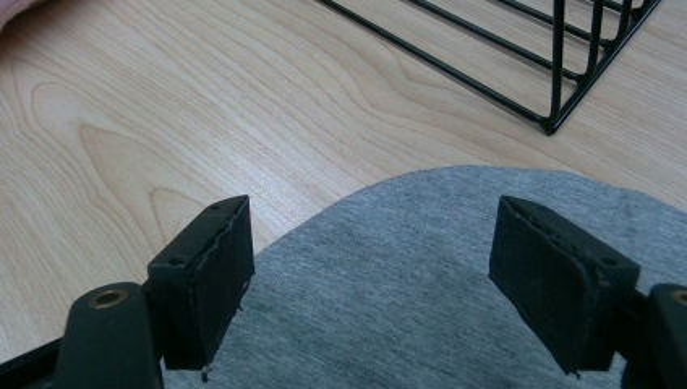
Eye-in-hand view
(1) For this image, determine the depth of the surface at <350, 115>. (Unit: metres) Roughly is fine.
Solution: 0.16 m, roughly.
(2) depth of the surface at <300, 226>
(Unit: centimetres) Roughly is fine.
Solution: Looks like 13 cm.
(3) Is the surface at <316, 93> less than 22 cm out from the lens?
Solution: yes
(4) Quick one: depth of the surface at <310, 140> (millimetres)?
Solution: Roughly 156 mm.
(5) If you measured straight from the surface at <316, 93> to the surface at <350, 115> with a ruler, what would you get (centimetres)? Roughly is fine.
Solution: approx 2 cm
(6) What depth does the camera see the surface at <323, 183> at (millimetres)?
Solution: 146 mm from the camera.
